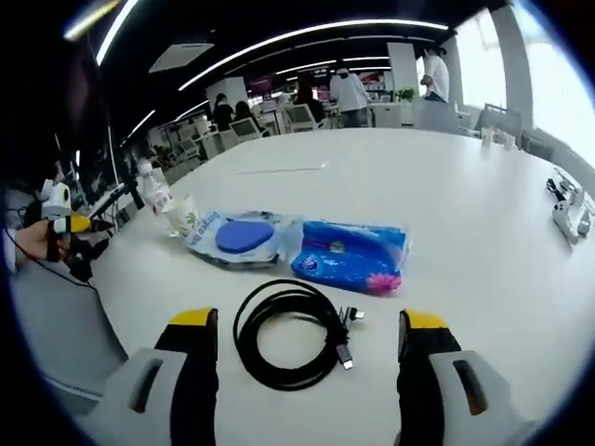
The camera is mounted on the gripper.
Prompt: I'm trying to tell which is farther from the camera, the blue tissue pack at 349,255 or the white table at 446,186.
Response: white table

Prompt: ok so the spot at 220,185 and the spot at 301,318, which one is further away from the camera in this shot
Response: spot at 220,185

Prompt: What's the depth of the paper cup at 189,216 in this frame? (in cm) Round it. Number only.
Response: 32

Prompt: What's the distance to the blue lid at 240,236 from the camera position? (in cm) Round it. Number only.
Response: 30

Prompt: What distance separates the spot at 314,203 from the camera? (in cm) Round it. Number only.
Response: 37

